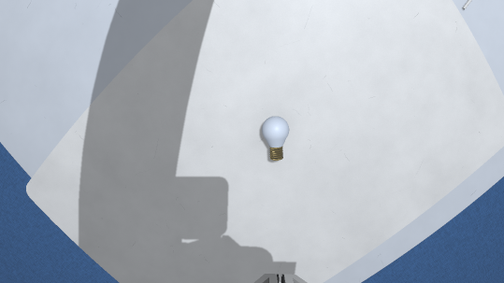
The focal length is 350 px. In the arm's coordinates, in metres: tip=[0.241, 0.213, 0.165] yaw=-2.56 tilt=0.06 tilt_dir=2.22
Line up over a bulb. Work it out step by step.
Bulb: pixel (275, 135)
Going straight down, the gripper lands at: (267, 124)
Error right in the image ≈ 0.007 m
Error up in the image ≈ -0.007 m
Image right, in the arm's axes = (cos(yaw), sin(yaw)) = (cos(-2.56), sin(-2.56)) = (-0.836, -0.549)
Image up, in the arm's axes = (-sin(yaw), cos(yaw)) = (0.549, -0.836)
Move = error right × image right + error up × image up = 0.007 × (-0.836, -0.549) + (-0.007) × (0.549, -0.836) = (-0.010, 0.002) m
Goal = tip + move = (0.241, 0.213) + (-0.010, 0.002) = (0.231, 0.215) m
Length of the move = √((-0.010)² + 0.002²) = 0.010 m
Lined up already (within 0.02 m)? 0.010 < 0.02, so yes
